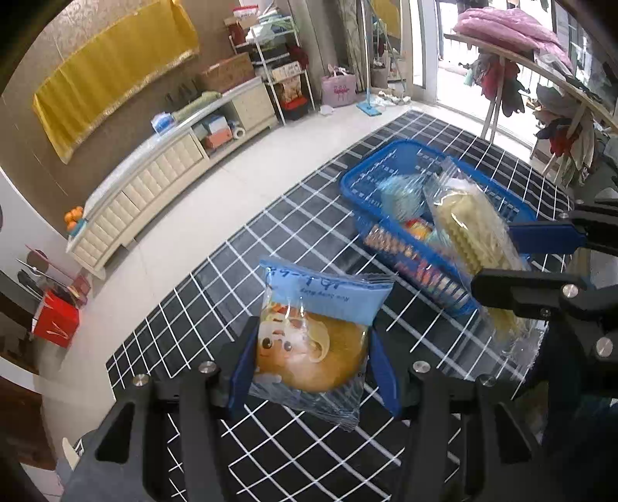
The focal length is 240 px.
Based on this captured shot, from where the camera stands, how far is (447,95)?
1.328 m

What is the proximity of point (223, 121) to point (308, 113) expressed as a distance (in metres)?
0.663

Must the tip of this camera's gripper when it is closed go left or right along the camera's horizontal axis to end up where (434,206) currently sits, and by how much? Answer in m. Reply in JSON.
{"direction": "right", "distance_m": 0.052}

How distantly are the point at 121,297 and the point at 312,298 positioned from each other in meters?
1.479

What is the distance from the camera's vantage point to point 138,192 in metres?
1.107

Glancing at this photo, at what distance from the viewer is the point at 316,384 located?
0.096 meters

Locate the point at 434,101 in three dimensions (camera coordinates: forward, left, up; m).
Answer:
(1.390, -0.971, 1.248)

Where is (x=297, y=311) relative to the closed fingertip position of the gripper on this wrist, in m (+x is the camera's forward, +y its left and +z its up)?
(-0.028, 0.006, 0.011)

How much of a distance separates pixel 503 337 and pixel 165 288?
1.244 m

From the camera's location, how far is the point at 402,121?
57.8 centimetres

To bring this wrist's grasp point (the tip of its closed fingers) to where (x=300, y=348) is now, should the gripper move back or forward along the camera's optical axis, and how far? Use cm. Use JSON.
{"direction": "back", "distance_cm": 3.3}

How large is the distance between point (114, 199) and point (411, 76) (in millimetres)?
2227

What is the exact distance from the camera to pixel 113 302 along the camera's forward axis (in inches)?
40.99

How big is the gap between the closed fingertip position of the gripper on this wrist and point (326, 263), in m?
0.261

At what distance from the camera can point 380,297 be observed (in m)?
0.107

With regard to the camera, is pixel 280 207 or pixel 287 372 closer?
pixel 287 372

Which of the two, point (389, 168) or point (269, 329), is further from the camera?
point (389, 168)

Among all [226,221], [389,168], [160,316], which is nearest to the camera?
[389,168]

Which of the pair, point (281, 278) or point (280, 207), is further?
point (280, 207)

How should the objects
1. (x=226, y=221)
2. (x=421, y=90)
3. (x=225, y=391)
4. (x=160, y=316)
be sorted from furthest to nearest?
(x=421, y=90)
(x=226, y=221)
(x=160, y=316)
(x=225, y=391)

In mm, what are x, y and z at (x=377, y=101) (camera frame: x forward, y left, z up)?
(1467, -498, 1196)

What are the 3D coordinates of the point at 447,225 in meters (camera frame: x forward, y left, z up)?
(0.088, -0.057, 0.014)

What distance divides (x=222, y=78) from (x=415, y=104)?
1.410 meters

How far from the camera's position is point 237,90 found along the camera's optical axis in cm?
117.5

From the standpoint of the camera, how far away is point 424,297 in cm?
32.5

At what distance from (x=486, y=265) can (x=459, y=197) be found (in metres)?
0.033

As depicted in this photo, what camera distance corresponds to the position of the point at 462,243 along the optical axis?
8.6 cm
